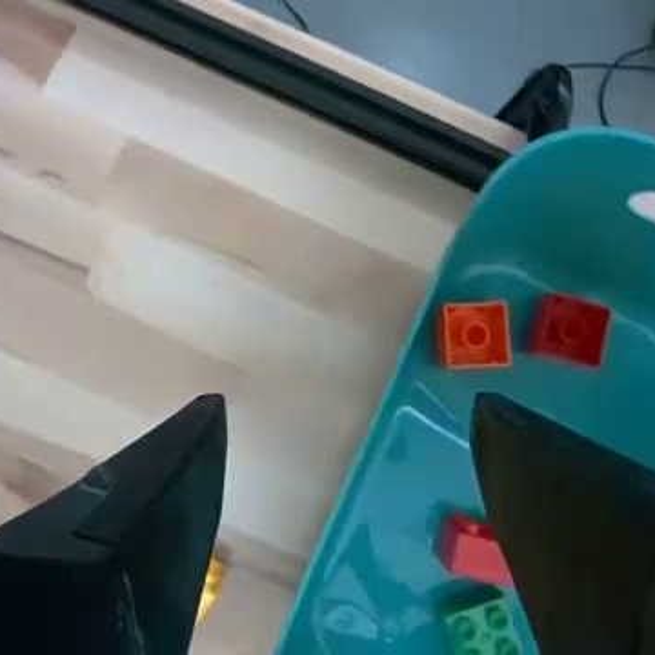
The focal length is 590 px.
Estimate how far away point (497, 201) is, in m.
0.23
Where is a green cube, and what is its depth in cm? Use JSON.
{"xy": [481, 626], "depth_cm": 28.9}
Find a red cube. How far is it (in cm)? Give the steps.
Position in the image: (570, 333)
Opposite edges: (536, 320), (607, 338)
Size in pixels = sqrt((607 - 536)^2 + (338 - 320)^2) = 73 px
True size: about 3.7 cm
Depth = focal length * true size / size in pixels = 590 * 3.7 / 73 = 29.9 cm
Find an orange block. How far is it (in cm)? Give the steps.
Position in the image: (473, 321)
Opposite edges: (439, 335), (508, 335)
Size in pixels = 508 - 439 = 69 px
True size: about 3.6 cm
Depth = focal length * true size / size in pixels = 590 * 3.6 / 69 = 30.8 cm
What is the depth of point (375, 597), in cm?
29.9
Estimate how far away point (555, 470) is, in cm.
7.8
